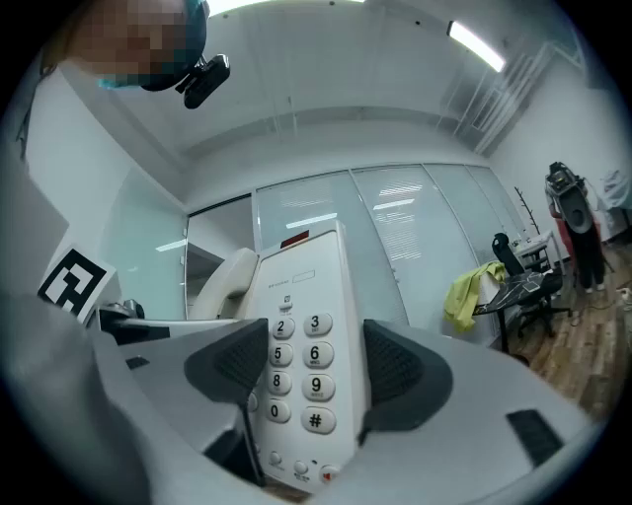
Between point column 197, row 194 and point column 403, row 220, which is further from where the shot was taken? Answer: point column 197, row 194
Please verify whether the lens is less than 4 m from point column 240, row 143. Answer yes or no. Answer: yes
Which is nearer in depth, point column 409, row 217 or point column 265, row 177? Answer: point column 409, row 217
quick q: point column 327, row 293 under 0.04 m from the cam? Answer yes or no. Answer: no
How far away from the viewer does point column 261, row 166 sit in m? Answer: around 1.7 m
Distance, point column 265, row 177 to point column 327, row 293 in m? Answer: around 1.8 m
